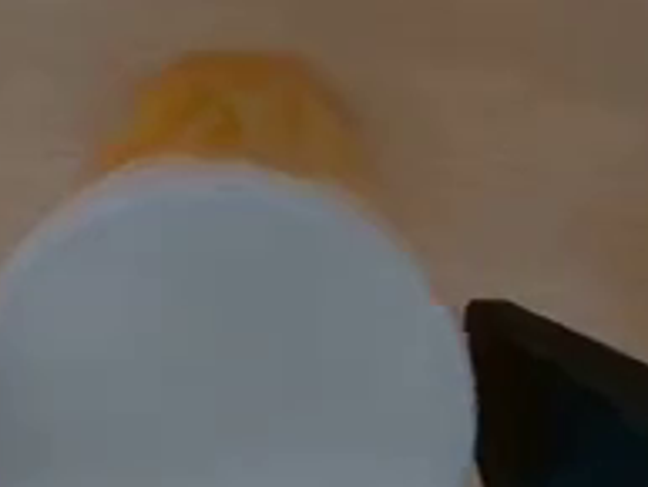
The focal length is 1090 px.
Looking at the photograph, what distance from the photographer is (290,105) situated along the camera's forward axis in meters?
0.15

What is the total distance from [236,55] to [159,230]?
0.07 meters

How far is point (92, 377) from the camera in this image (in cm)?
9.2

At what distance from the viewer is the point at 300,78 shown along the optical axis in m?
0.15

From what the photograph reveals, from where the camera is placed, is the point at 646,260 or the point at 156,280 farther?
the point at 646,260

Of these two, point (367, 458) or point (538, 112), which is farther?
point (538, 112)

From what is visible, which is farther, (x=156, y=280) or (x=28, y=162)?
(x=28, y=162)

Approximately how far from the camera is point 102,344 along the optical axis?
0.09 meters

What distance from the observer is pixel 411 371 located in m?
0.09

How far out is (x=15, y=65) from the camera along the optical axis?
0.15 metres

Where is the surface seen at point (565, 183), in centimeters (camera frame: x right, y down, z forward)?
(3.3, -0.9, 16.1)

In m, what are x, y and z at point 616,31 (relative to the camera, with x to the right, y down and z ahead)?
(0.038, -0.029, 0.153)

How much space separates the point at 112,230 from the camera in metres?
0.09

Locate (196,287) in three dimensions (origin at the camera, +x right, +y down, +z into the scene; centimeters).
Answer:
(-1.1, 0.4, 8.9)

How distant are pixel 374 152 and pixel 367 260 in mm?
69

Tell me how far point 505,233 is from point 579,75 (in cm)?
2.4

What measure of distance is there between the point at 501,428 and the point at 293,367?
0.02 meters

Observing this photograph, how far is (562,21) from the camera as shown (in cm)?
15.2

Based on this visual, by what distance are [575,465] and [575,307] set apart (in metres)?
0.08

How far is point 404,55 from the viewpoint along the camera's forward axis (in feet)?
0.50
